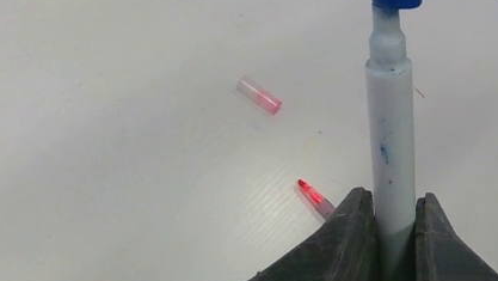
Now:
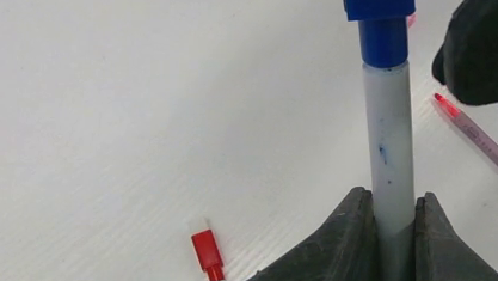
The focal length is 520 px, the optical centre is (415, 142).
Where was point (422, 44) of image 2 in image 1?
[287, 131]
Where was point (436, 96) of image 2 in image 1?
[301, 183]
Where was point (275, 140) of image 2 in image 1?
[116, 222]
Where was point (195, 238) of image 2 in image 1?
out of view
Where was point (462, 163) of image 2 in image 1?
hidden
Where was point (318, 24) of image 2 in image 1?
[177, 102]
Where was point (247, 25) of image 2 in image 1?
[95, 97]
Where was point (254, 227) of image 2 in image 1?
out of view
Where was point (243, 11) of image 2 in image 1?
[91, 81]
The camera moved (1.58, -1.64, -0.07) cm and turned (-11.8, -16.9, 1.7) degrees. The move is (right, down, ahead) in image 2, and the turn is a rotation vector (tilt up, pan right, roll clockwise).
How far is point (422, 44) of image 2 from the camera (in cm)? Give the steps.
In image 1: (287, 131)
Lens distortion: small
Corrected for the turn = (287, 131) rotated by (11.8, 16.9, -1.7) degrees = (440, 24)
Shift in y = 24 − 44 = -20 px
Pixels from centre = 24 − 142 = -118 px
Depth = (focal length × move down − pixels from centre × move ahead) / shift = (520 × (-1.64) − (-118) × (-0.07)) / (-20) = (-852.8 − 8.26) / (-20) = -861.06 / (-20) = 43.1 cm
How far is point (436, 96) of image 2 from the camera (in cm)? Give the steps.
In image 1: (301, 183)
Lens distortion: small
Corrected for the turn = (301, 183) rotated by (11.8, 16.9, -1.7) degrees = (456, 76)
Shift in x = 456 − 436 = 20 px
Pixels from centre = 456 − 415 = 41 px
Depth = (focal length × move right − pixels from centre × move ahead) / shift = (520 × 1.58 − 41 × (-0.07)) / 20 = (821.6 − (-2.87)) / 20 = 824.47 / 20 = 41.2 cm
